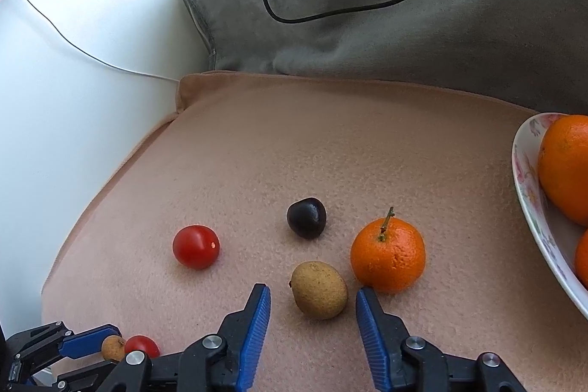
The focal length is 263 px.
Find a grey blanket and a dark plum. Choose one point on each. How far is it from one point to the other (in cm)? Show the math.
Grey blanket: at (437, 33), depth ≈ 14.1 cm
Dark plum: at (307, 218), depth ≈ 15.2 cm
Gap in the image plane ≈ 17.1 cm
Depth gap = 15.2 − 14.1 = 1.1 cm
Total distance = √(gap in the image plane² + depth gap²) = √(17.1² + 1.1²) = 17.1 cm
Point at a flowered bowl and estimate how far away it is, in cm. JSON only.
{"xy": [535, 230], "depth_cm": 8.9}
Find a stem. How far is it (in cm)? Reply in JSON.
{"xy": [383, 229], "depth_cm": 11.7}
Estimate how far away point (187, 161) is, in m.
0.253
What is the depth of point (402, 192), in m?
0.159
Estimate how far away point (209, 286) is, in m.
0.158
